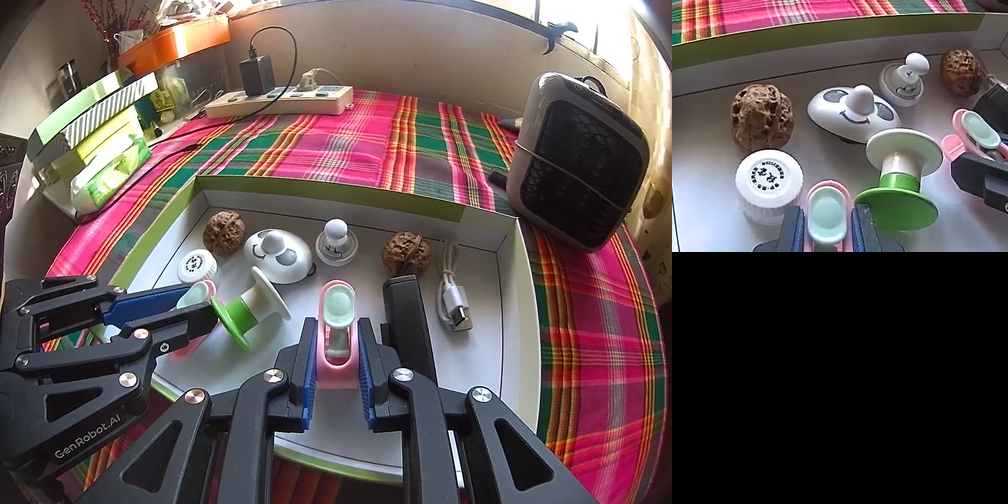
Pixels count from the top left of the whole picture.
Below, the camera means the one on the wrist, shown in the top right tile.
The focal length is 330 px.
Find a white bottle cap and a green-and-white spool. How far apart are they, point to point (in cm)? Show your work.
White bottle cap: at (769, 178), depth ≈ 12.4 cm
Green-and-white spool: at (899, 179), depth ≈ 12.4 cm
Offset in the image plane ≈ 5.0 cm
Depth offset = 12.4 - 12.4 = 0.0 cm
Total distance = √(offset in the image plane² + depth offset²) = √(5.0² + 0.0²) = 5.0 cm
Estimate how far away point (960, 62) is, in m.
0.173
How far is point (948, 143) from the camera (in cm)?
15.0
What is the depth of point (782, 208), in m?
0.120
